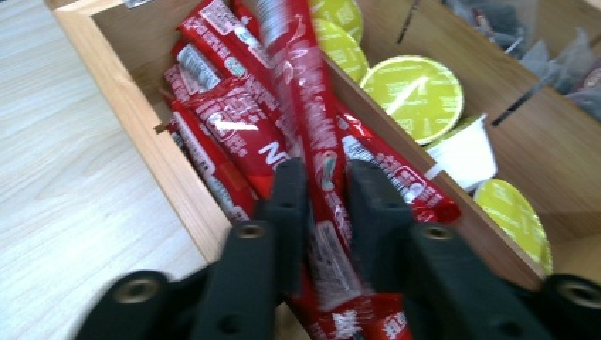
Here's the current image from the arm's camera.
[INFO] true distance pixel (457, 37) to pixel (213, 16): 12.0 centimetres
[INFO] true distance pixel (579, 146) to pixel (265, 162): 13.6 centimetres
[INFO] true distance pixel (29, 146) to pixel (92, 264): 8.8 centimetres
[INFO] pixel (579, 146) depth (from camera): 13.2 centimetres
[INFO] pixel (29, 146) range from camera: 18.4 centimetres
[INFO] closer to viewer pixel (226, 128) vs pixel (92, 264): Pixel (226, 128)
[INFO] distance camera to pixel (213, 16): 14.9 centimetres
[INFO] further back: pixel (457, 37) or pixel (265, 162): Pixel (457, 37)
